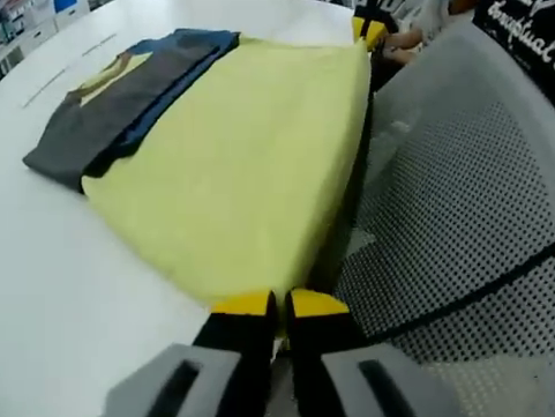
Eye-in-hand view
For this image, determine the depth of the yellow garment at column 244, row 158.
a: 122 mm b: 198 mm c: 527 mm d: 323 mm
Answer:
b: 198 mm
How far is pixel column 252, row 15 from where the picture was taken?
a: 611 mm b: 407 mm
Answer:
b: 407 mm
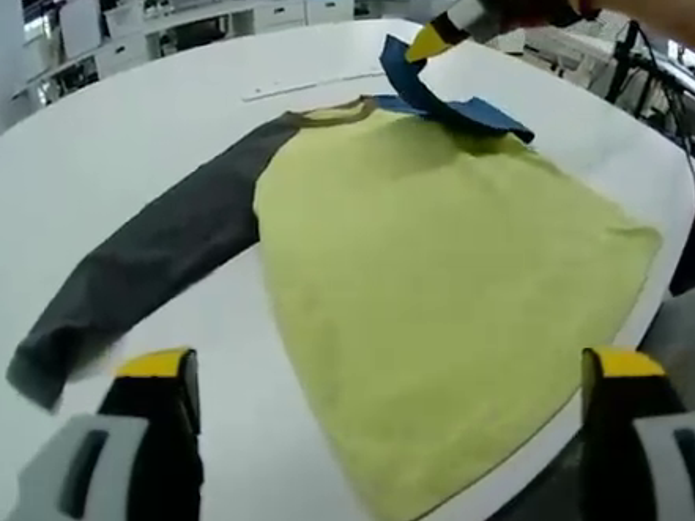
For this image, determine the depth of the thin white strip at column 317, row 85.
a: 519 mm b: 1598 mm c: 296 mm d: 911 mm
Answer:
a: 519 mm
How far is pixel column 416, row 191 from where the picture was taken?
a: 663 mm b: 315 mm
Answer:
b: 315 mm
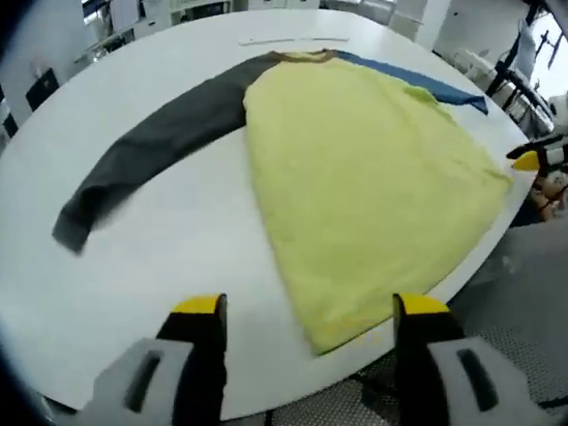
For this image, determine the depth of the shirt at column 365, row 184.
a: 343 mm b: 200 mm
Answer:
b: 200 mm
How far is the white table at column 174, row 241 from where the picture was taken?
a: 171 mm b: 295 mm
Answer:
a: 171 mm
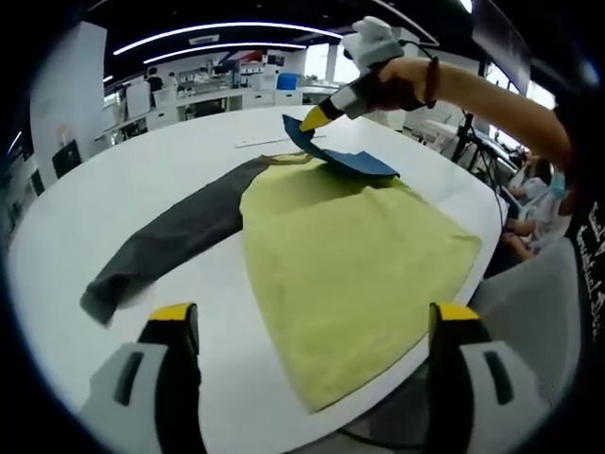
For this image, determine the depth of pixel column 201, row 229.
a: 370 mm b: 254 mm
Answer:
b: 254 mm
How far is pixel column 401, row 205 from where the picture was taken?
a: 75 mm b: 162 mm c: 347 mm d: 35 mm
Answer:
c: 347 mm
